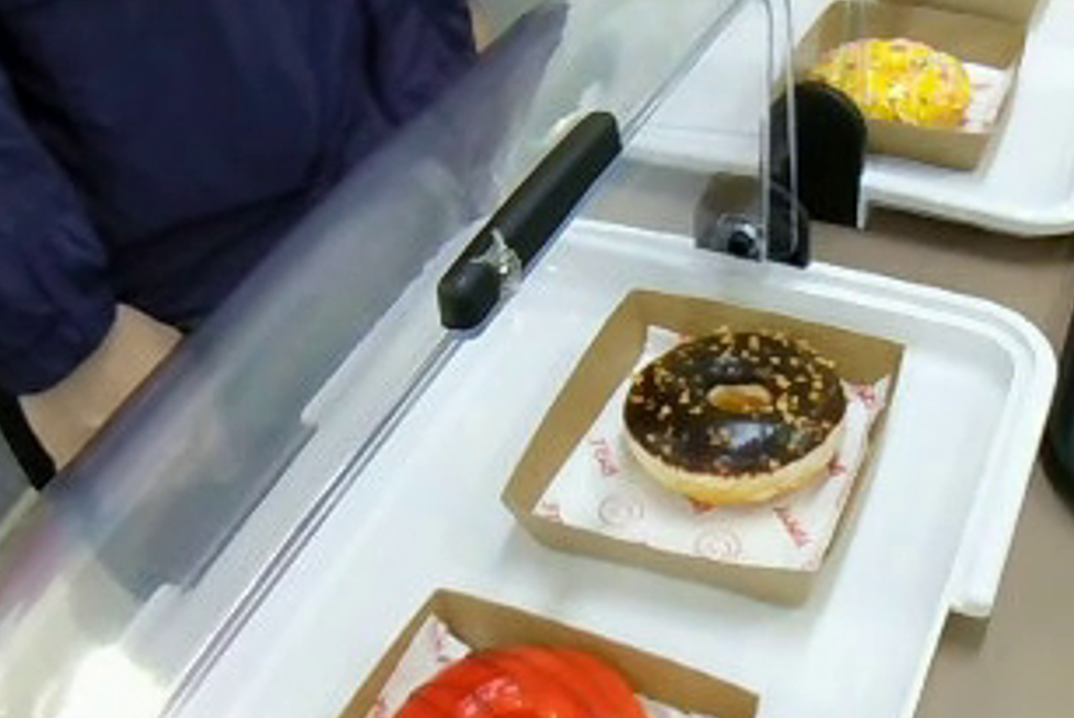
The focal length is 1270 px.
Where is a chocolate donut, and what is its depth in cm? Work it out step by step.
Location: (739, 411)
Opposite edges: (624, 416), (844, 416)
Span in pixels = 844 - 624 = 220 px
Actual span ≈ 9.4 cm
Distance from the camera = focal length * actual span / span in pixels = 1270 * 9.4 / 220 = 54.3 cm
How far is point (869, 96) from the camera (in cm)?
69.2
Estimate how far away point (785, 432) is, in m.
0.528
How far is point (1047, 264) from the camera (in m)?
0.646
